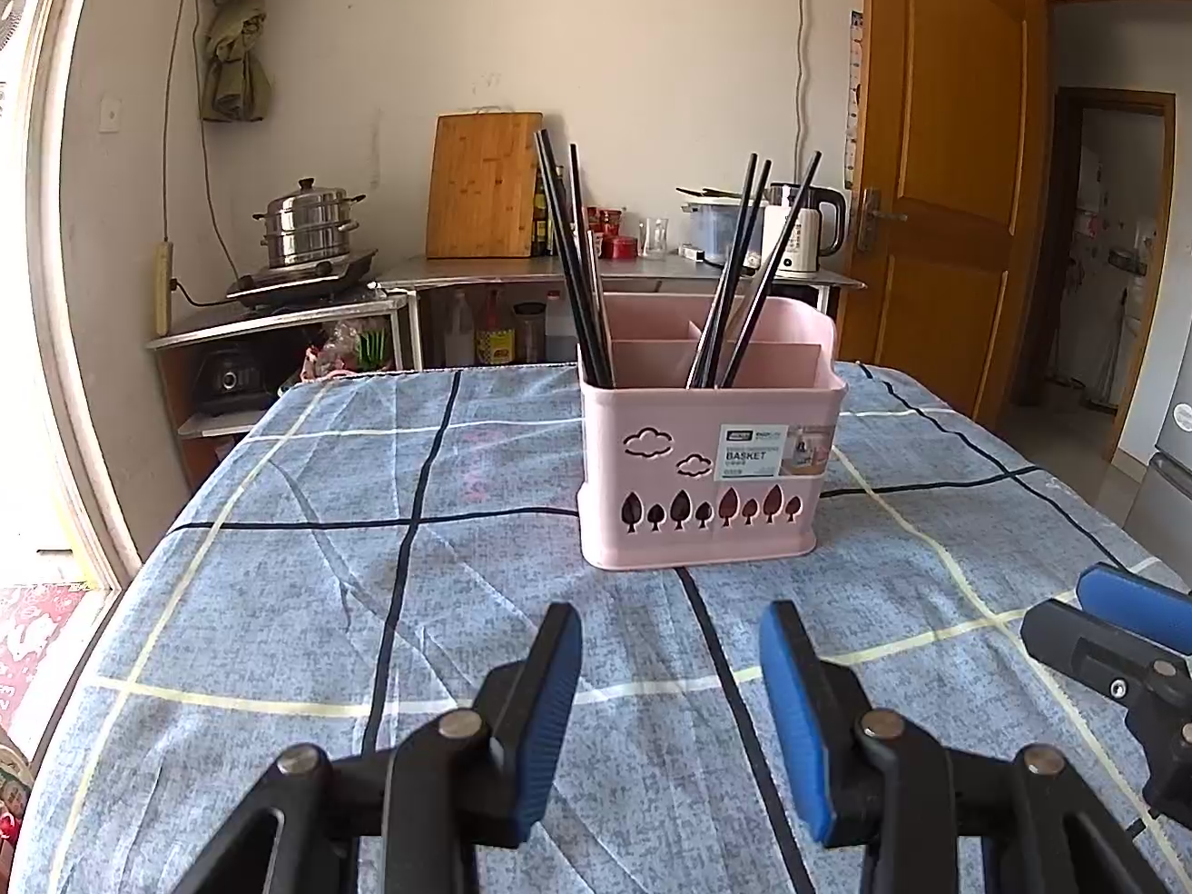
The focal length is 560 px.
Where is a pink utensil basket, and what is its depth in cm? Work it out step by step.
Pixel: (687, 474)
Opposite edges: (583, 430), (832, 437)
Apparent size = √((832 - 583)² + (437 - 430)²) = 249 px
Physical size ≈ 13.9 cm
Depth = focal length · physical size / apparent size = 560 · 13.9 / 249 = 31.3 cm
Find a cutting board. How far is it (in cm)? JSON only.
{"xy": [481, 187], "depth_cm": 136.4}
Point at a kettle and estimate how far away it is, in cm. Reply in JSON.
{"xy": [803, 249], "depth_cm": 127.3}
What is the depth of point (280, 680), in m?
0.213
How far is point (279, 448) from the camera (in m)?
0.417
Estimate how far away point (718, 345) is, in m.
0.303
